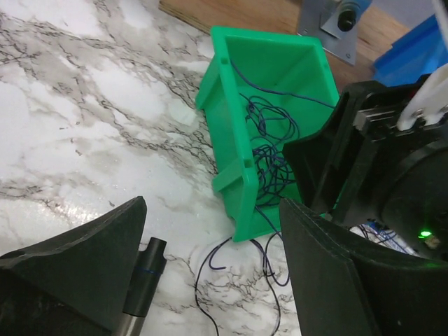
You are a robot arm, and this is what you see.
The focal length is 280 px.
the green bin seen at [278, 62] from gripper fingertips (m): 0.202
